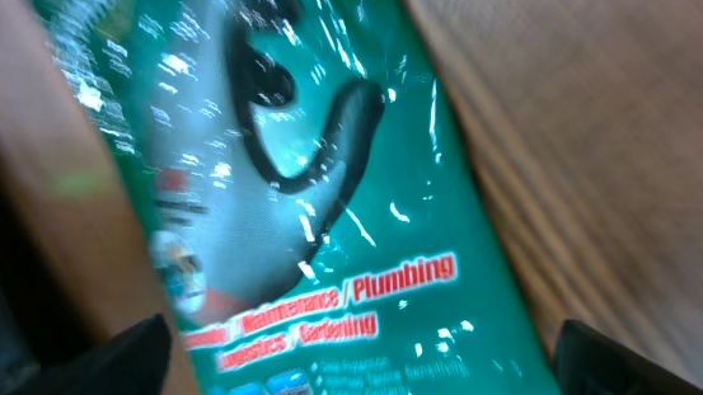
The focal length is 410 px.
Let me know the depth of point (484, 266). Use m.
0.101 meters
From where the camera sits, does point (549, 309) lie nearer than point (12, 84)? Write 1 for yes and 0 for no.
1
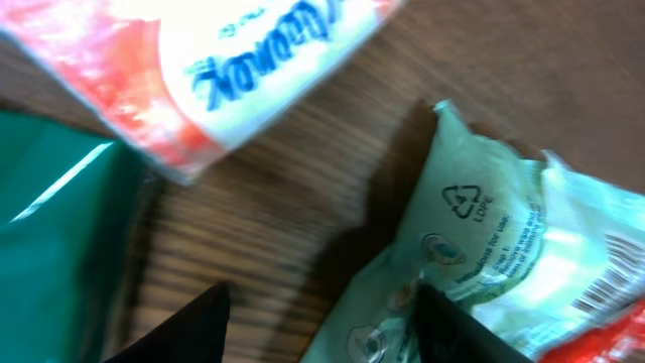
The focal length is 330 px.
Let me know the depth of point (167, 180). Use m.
0.079 meters
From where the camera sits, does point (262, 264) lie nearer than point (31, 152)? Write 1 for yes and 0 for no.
0
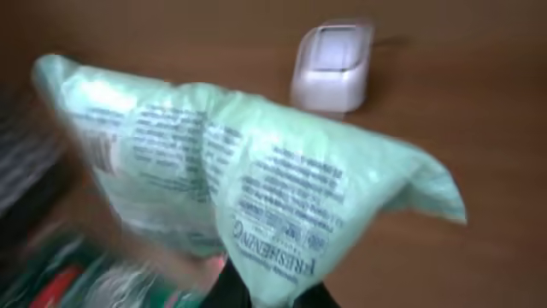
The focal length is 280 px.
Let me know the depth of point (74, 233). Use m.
0.407 meters
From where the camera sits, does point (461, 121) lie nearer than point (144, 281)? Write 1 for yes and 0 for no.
0
